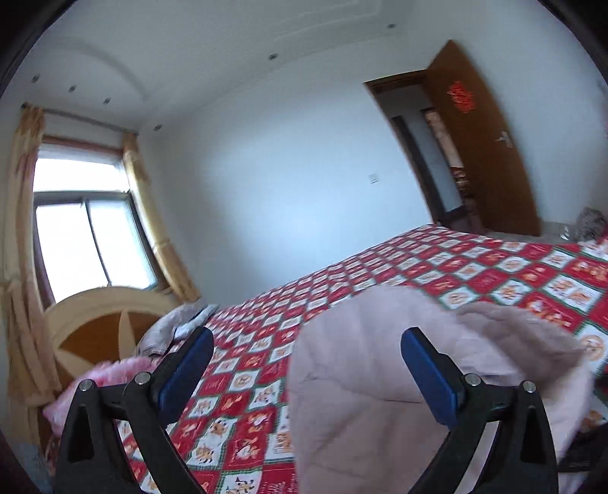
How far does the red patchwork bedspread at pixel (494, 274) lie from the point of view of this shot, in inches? 17.5 inches
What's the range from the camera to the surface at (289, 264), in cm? 237.4 centimetres
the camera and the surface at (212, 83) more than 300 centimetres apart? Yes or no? no
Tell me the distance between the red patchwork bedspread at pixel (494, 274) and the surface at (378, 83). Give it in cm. 249.9 centimetres
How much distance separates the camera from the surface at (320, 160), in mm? 2167 millimetres
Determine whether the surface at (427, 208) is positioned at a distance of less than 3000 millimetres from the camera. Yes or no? yes
